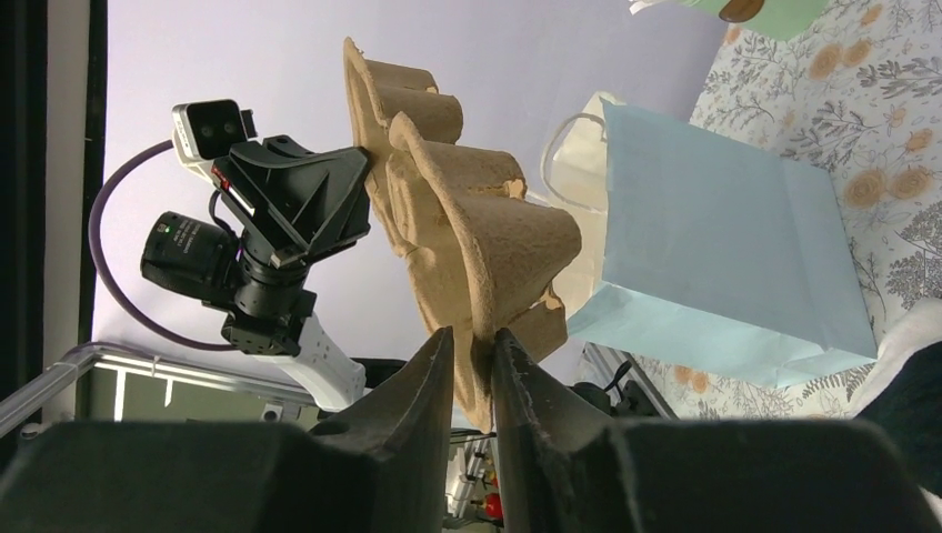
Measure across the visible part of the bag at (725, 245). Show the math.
Real size ≈ 22.5 cm
Opposite edges: (693, 368), (752, 147)
Apparent size = √((752 - 693)² + (368 - 147)²) = 229 px
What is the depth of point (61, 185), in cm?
91.6
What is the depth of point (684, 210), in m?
0.403
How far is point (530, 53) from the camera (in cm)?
78.5
